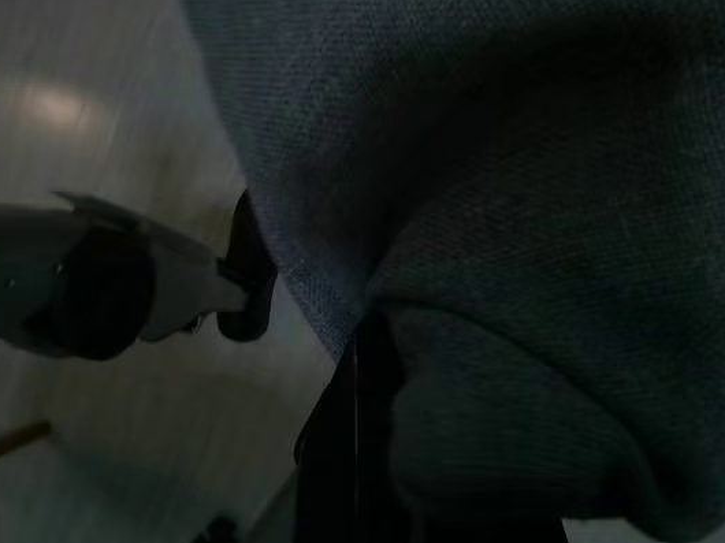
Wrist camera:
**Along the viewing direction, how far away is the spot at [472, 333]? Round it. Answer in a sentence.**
The spot at [472, 333] sits 0.07 m from the camera.

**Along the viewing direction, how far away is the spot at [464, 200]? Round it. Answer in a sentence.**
The spot at [464, 200] sits 0.07 m from the camera.

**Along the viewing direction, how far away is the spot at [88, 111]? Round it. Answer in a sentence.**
The spot at [88, 111] sits 0.72 m from the camera.

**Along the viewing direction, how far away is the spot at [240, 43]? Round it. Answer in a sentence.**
The spot at [240, 43] sits 0.08 m from the camera.

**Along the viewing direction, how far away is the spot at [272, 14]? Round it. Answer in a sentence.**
The spot at [272, 14] sits 0.07 m from the camera.

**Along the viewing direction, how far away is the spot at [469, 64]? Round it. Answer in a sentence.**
The spot at [469, 64] sits 0.07 m from the camera.

